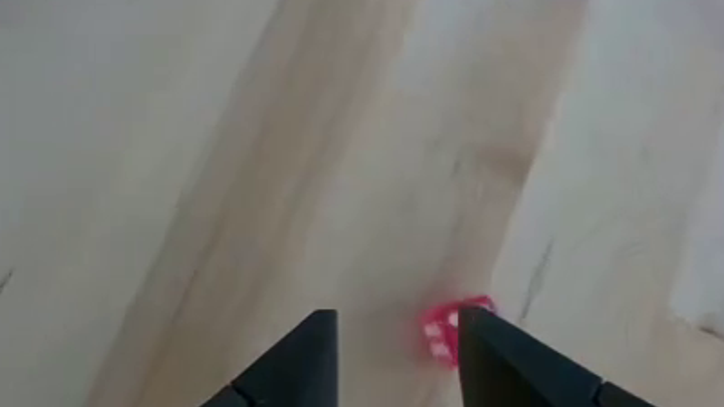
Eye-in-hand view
- range to the surface at <250, 227>: 13.6 cm.
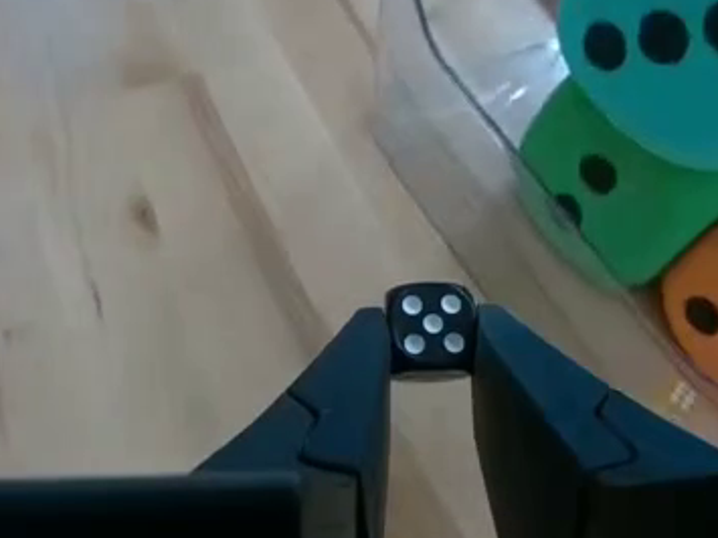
- range to the tiny black die seen at <433, 328>: 10.3 cm.
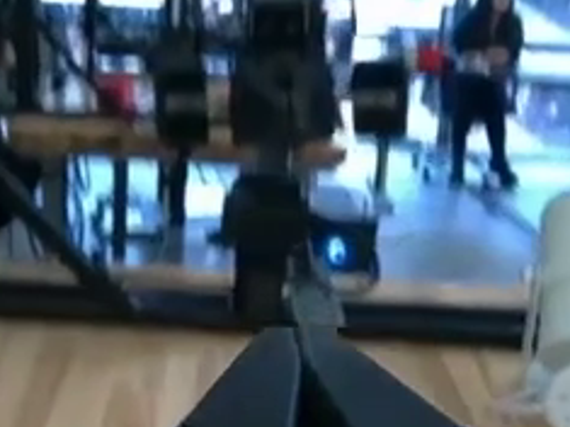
- range to the surface at <445, 195>: 438.0 cm.
